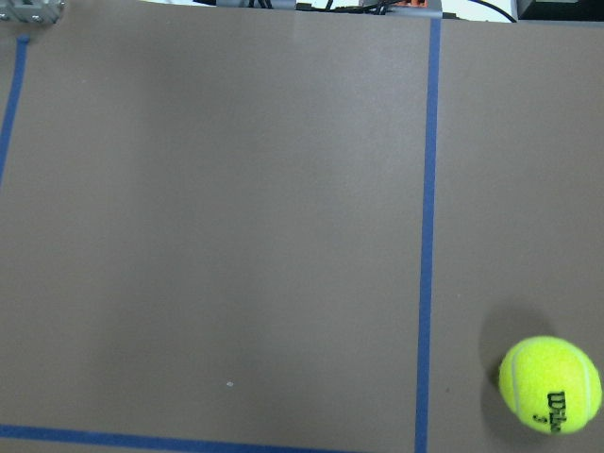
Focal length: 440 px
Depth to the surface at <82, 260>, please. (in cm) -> About 38.7 cm from the camera.
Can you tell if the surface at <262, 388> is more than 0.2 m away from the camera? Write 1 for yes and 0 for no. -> 1
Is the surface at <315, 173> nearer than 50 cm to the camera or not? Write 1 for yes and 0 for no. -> 1
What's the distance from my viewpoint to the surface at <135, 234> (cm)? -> It's 39.1 cm away.
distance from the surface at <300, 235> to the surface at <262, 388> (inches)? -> About 5.3 in apart.
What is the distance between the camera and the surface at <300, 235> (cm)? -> That's 39.1 cm.
